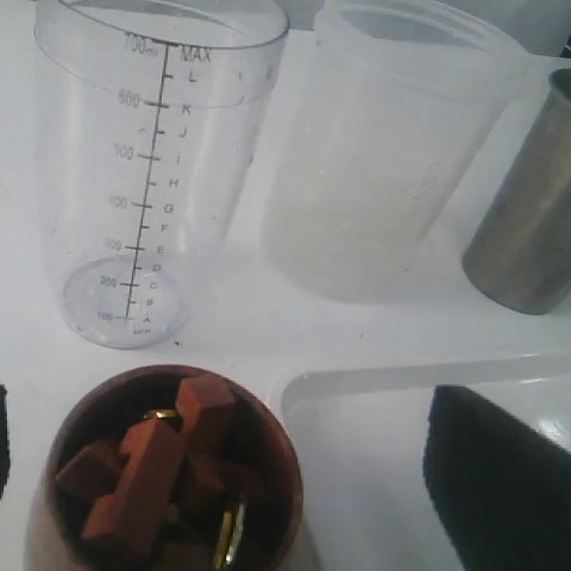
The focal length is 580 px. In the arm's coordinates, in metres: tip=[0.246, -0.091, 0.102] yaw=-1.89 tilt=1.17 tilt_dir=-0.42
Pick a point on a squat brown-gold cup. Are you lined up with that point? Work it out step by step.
Squat brown-gold cup: pixel (175, 476)
Going straight down, the gripper lands at: (179, 497)
Gap right in the image: about -0.001 m
Gap up in the image: about 0.005 m
Image right, in the arm's axes = (cos(yaw), sin(yaw)) = (cos(-1.89), sin(-1.89)) = (-0.314, -0.949)
Image up, in the arm's axes = (-sin(yaw), cos(yaw)) = (0.949, -0.314)
Move = gap right * image right + gap up * image up = -0.001 * (-0.314, -0.949) + 0.005 * (0.949, -0.314) = (0.005, -0.001) m
New position = tip + move = (0.246, -0.091) + (0.005, -0.001) = (0.251, -0.092) m
Distance to move = sqrt(0.005^2 + (-0.001)^2) = 0.005 m
Lined up (within 0.02 m)? 0.005 < 0.02, so yes
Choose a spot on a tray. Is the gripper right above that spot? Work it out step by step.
Tray: pixel (365, 476)
Going straight down, the gripper lands at: (179, 497)
Gap right in the image: about 0.094 m
Gap up in the image: about 0.051 m
Image right, in the arm's axes = (cos(yaw), sin(yaw)) = (cos(-1.89), sin(-1.89)) = (-0.314, -0.949)
Image up, in the arm's axes = (-sin(yaw), cos(yaw)) = (0.949, -0.314)
Move = gap right * image right + gap up * image up = 0.094 * (-0.314, -0.949) + 0.051 * (0.949, -0.314) = (0.019, -0.105) m
New position = tip + move = (0.246, -0.091) + (0.019, -0.105) = (0.265, -0.196) m
Distance to move = sqrt(0.019^2 + (-0.105)^2) = 0.107 m
Lined up (within 0.02 m)? 0.107 >= 0.02, so no
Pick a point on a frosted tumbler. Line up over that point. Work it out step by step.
Frosted tumbler: pixel (389, 155)
Going straight down, the gripper lands at: (179, 497)
Gap right in the image: about 0.090 m
Gap up in the image: about 0.161 m
Image right, in the arm's axes = (cos(yaw), sin(yaw)) = (cos(-1.89), sin(-1.89)) = (-0.314, -0.949)
Image up, in the arm's axes = (-sin(yaw), cos(yaw)) = (0.949, -0.314)
Move = gap right * image right + gap up * image up = 0.090 * (-0.314, -0.949) + 0.161 * (0.949, -0.314) = (0.125, -0.136) m
New position = tip + move = (0.246, -0.091) + (0.125, -0.136) = (0.371, -0.227) m
Distance to move = sqrt(0.125^2 + (-0.136)^2) = 0.185 m
Lined up before the move (within 0.02 m)? 0.185 >= 0.02, so no
